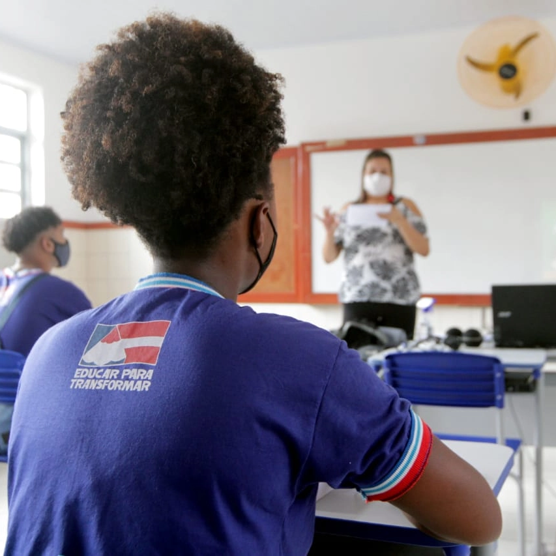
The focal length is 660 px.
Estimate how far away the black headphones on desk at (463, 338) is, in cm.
312.1
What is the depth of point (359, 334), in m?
3.135
